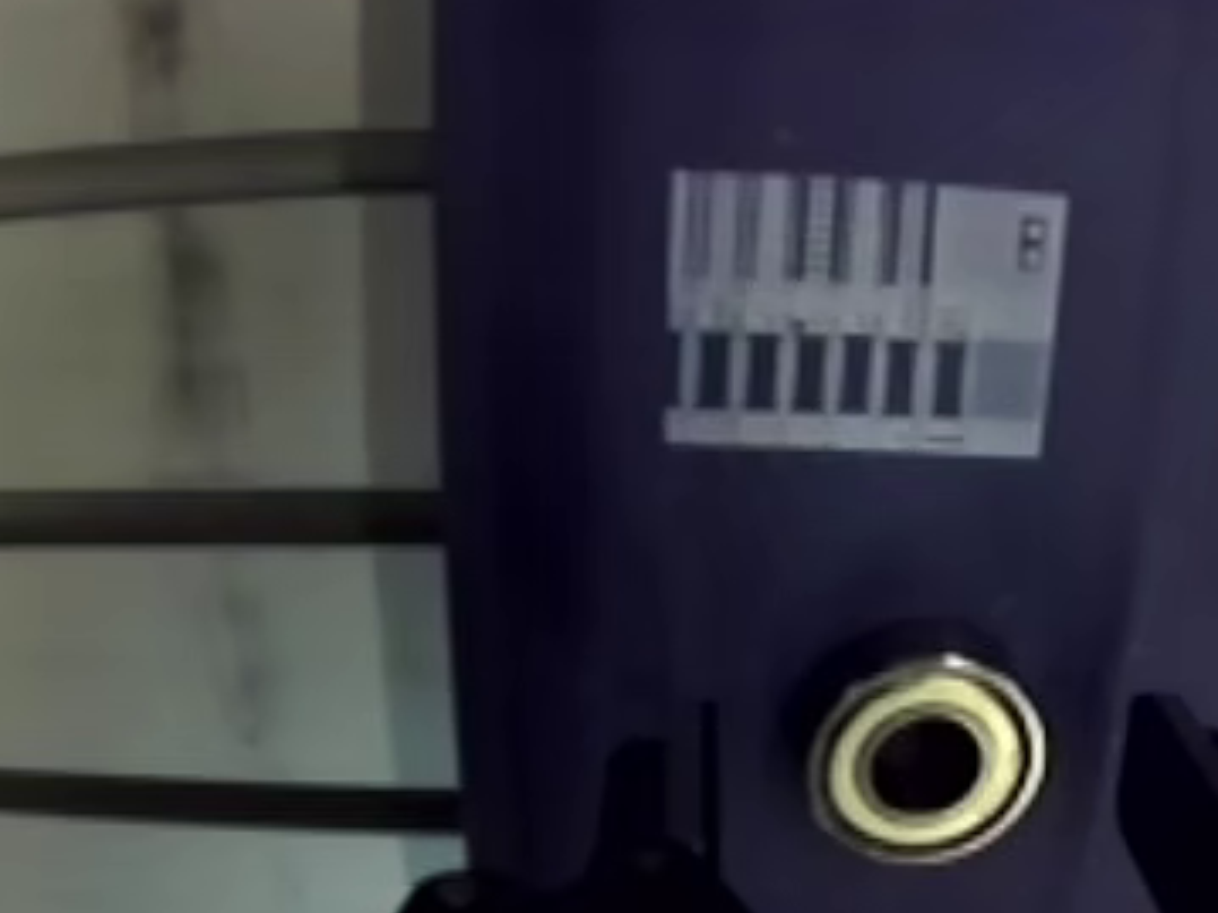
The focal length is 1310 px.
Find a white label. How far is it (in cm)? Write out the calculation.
Location: (860, 286)
Edges: (668, 306), (1052, 321)
Size in the image = √((1052 - 668)² + (321 - 306)²) = 384 px
True size ≈ 5.0 cm
Depth = focal length · true size / size in the image = 1310 · 5.0 / 384 = 17.1 cm
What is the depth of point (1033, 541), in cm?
17.7
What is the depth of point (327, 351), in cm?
16.8
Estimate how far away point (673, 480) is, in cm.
17.1
